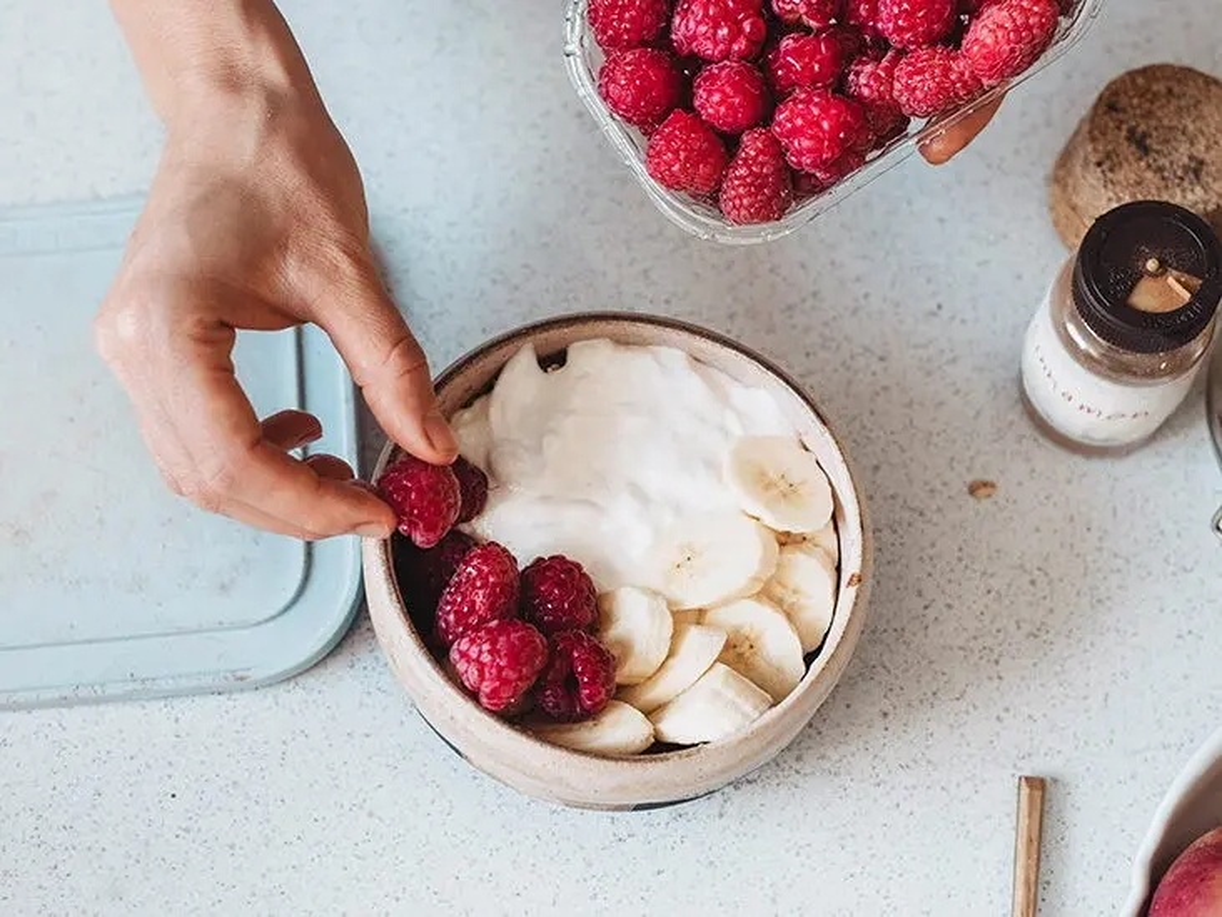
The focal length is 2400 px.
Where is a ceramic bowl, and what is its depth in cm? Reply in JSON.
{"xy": [635, 770], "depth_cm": 59.5}
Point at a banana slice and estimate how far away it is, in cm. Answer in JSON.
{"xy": [710, 709], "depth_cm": 60.7}
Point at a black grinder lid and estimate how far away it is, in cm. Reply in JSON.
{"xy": [1127, 268], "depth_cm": 63.3}
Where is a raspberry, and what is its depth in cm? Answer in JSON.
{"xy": [478, 592], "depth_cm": 59.9}
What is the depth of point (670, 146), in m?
0.612
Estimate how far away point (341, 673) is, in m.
0.665
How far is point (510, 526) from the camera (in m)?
0.629
